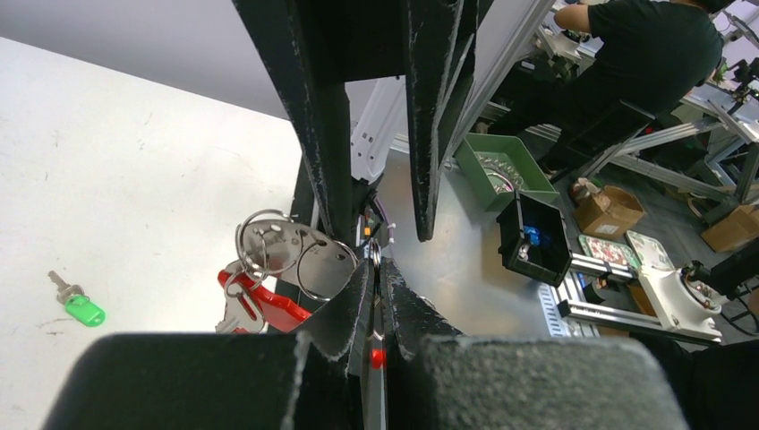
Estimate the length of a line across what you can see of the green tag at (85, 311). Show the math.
True size ≈ 4.9 cm
Edges: (70, 298), (100, 324)
Size in pixels = sqrt((100 - 70)^2 + (324 - 298)^2) = 40 px
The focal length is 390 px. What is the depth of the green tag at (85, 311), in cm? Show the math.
Depth = focal length * true size / size in pixels = 390 * 4.9 / 40 = 47.8 cm
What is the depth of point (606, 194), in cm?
273.2
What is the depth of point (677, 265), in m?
3.070
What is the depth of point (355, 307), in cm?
9.4
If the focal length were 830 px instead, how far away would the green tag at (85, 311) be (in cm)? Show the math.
Depth = focal length * true size / size in pixels = 830 * 4.9 / 40 = 101.7 cm
